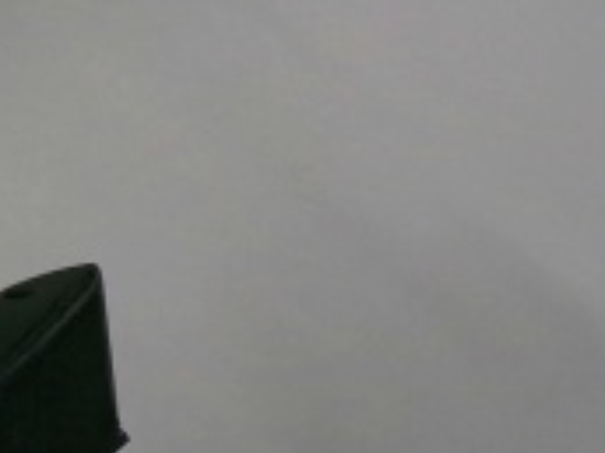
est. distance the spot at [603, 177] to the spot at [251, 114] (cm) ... 12
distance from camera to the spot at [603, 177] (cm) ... 25
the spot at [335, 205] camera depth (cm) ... 24
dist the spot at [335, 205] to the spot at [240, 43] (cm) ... 7
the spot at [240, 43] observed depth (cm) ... 27
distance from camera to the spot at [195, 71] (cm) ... 26
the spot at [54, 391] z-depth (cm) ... 8
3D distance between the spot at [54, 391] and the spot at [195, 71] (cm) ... 19
